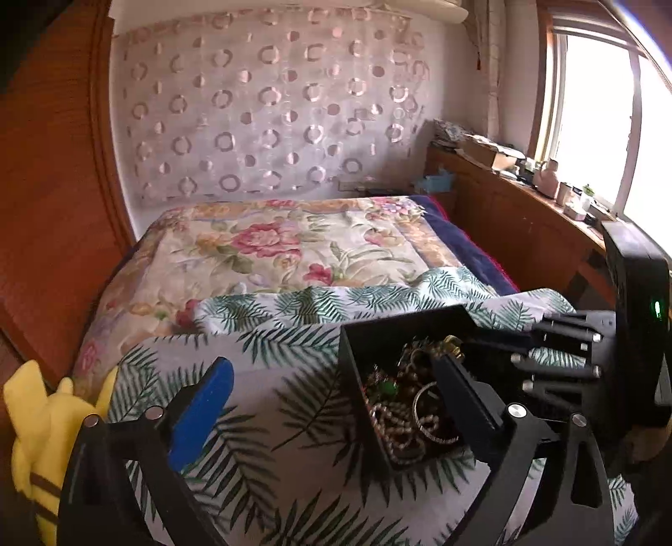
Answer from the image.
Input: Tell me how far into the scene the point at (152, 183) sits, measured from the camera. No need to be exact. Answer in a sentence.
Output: The point at (152, 183) sits 147 cm from the camera.
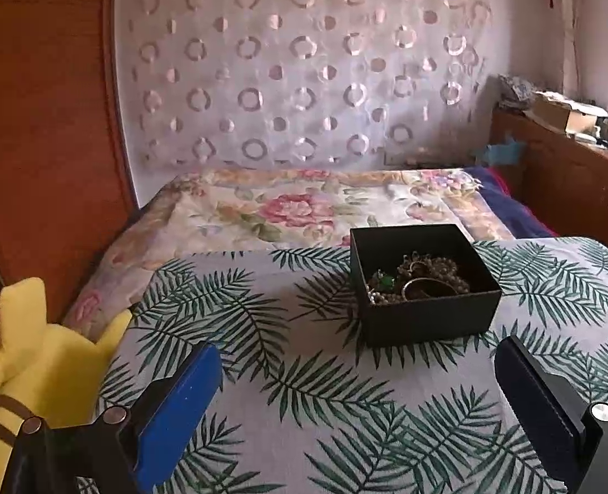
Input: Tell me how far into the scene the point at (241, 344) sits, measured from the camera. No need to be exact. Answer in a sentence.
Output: The point at (241, 344) sits 32 cm from the camera.
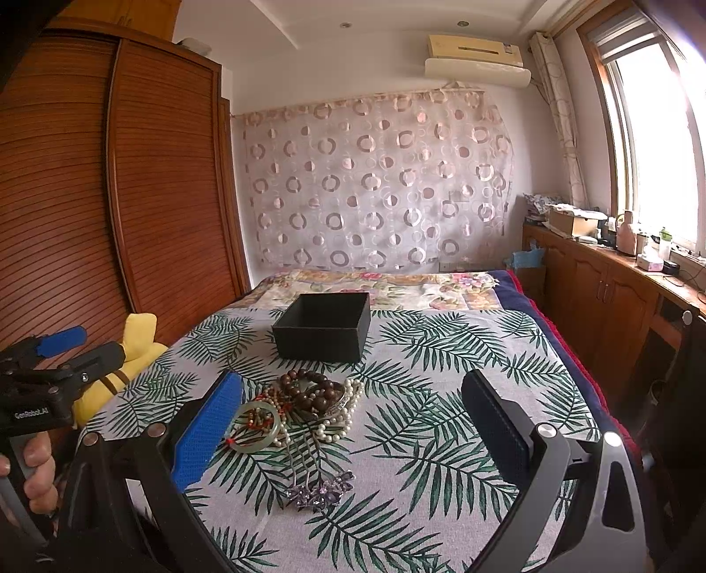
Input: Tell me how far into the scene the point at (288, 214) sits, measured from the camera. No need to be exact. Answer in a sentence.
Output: The point at (288, 214) sits 223 cm from the camera.
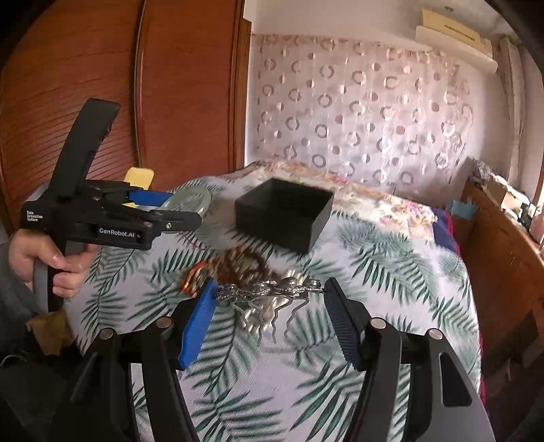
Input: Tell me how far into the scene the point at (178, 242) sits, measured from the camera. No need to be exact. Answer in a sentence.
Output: The point at (178, 242) sits 31 cm from the camera.
